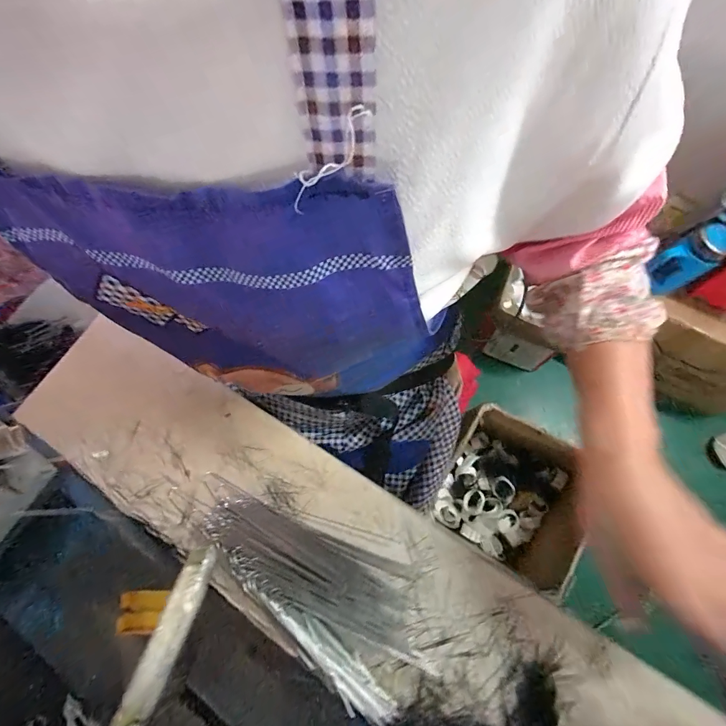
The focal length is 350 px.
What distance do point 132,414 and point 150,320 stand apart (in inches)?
7.37

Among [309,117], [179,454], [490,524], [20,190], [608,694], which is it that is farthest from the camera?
[490,524]

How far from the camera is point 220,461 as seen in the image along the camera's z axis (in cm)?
36.5

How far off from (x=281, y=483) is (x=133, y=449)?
0.567 ft

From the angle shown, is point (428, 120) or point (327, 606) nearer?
point (428, 120)

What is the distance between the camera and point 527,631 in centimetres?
28.0

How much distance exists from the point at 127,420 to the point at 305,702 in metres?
0.327

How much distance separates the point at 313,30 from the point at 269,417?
322 mm

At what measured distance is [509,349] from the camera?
96.1 centimetres

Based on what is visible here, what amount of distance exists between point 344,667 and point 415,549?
0.109 metres

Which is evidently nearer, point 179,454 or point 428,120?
point 428,120

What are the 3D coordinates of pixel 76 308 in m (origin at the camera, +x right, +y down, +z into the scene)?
(-0.600, -0.112, 0.752)

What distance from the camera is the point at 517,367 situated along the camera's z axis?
986 mm

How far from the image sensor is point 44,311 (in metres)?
0.719

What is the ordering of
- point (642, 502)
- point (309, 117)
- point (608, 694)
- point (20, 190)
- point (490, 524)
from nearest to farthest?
point (309, 117), point (20, 190), point (642, 502), point (608, 694), point (490, 524)

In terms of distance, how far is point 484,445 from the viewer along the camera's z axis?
35.66 inches

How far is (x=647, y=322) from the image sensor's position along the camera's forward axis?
0.250m

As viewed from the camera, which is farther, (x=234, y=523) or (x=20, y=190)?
(x=234, y=523)

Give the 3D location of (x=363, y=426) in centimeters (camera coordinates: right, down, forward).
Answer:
(0.1, 7.4, 39.7)

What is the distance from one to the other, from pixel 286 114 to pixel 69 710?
1.510ft

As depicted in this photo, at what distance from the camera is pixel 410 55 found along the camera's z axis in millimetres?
120

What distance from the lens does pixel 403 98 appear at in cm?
12.7

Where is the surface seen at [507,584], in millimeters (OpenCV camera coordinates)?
(127, 194, 294)
